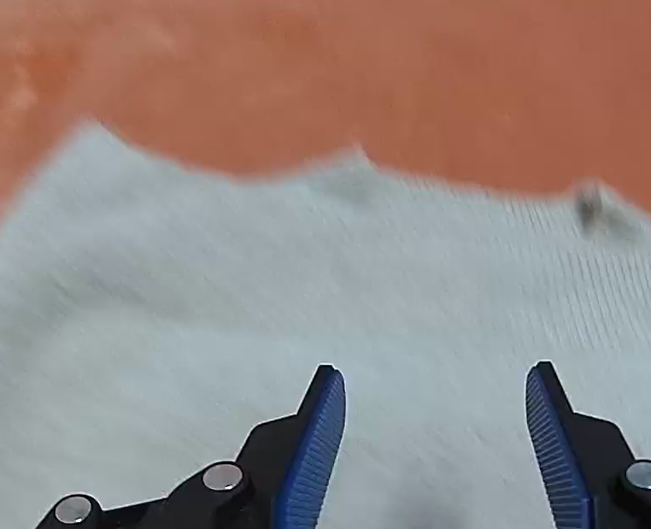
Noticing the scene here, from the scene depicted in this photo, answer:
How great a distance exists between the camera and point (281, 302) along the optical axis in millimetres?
218

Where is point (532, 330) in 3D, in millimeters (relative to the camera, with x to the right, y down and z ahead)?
(93, 31, 226)

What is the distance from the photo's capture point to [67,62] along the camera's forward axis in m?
0.279

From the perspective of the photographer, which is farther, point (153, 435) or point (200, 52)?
point (200, 52)

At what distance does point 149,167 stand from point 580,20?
391 millimetres

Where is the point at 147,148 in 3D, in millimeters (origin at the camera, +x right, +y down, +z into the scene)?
(-93, -58, 257)

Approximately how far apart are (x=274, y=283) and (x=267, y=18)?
198mm

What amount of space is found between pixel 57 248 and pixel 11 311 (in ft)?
0.115

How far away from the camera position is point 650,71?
382 mm

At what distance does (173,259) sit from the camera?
0.219 meters

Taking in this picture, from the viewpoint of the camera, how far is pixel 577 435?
0.084m

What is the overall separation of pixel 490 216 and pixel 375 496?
149 mm

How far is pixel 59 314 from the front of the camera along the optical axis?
198 millimetres

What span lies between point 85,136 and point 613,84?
0.377 meters

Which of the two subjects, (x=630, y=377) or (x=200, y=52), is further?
(x=200, y=52)

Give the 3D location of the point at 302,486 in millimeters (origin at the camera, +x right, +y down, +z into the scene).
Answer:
(-5, 39, 89)

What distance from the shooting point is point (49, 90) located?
0.266m

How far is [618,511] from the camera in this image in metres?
0.066

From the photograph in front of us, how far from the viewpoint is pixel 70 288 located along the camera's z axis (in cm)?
20.4

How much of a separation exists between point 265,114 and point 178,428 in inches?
6.73

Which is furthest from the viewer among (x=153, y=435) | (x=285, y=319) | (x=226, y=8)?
(x=226, y=8)

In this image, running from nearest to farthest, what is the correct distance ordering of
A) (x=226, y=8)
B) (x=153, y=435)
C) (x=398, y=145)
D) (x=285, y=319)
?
(x=153, y=435), (x=285, y=319), (x=398, y=145), (x=226, y=8)
